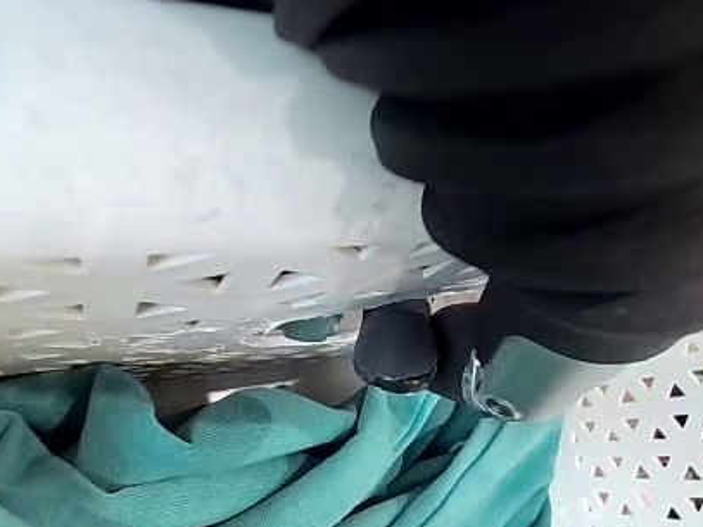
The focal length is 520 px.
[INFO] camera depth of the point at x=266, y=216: 64 mm
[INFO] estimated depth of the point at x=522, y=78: 49 mm
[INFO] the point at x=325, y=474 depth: 144 mm
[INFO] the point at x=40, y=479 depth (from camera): 114 mm
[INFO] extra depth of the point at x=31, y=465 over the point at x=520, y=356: 25 mm
